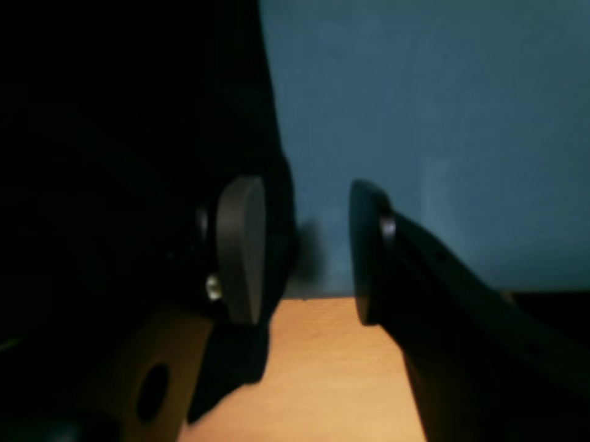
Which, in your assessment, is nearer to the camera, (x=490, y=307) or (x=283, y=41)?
(x=490, y=307)

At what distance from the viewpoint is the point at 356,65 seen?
5.29 inches

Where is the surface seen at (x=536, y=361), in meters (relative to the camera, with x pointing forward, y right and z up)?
(0.048, 0.035, -0.020)

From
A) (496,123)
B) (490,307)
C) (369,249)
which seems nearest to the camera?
(490,307)

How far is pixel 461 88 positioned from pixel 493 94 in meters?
0.012

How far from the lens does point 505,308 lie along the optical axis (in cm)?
6.1

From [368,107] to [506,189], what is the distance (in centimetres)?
6.4

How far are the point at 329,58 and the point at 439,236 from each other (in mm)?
85

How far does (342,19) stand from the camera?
0.134 m

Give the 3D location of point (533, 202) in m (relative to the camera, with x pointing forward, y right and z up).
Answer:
(0.131, 0.095, 0.007)

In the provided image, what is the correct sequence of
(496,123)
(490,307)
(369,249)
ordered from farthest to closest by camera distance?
(496,123)
(369,249)
(490,307)

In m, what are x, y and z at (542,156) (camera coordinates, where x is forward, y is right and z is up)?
(0.129, 0.097, 0.025)

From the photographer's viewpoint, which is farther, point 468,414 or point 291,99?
point 291,99

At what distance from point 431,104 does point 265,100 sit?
0.067m

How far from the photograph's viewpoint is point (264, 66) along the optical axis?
5.43 inches

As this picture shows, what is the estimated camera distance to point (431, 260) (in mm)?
74

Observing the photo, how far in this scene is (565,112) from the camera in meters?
0.127

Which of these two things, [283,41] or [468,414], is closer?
[468,414]

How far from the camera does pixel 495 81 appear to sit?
129 millimetres

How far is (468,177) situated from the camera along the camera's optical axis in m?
0.132

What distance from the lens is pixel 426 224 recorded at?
0.136m

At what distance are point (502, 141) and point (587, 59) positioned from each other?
44mm

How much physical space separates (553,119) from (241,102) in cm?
12.2
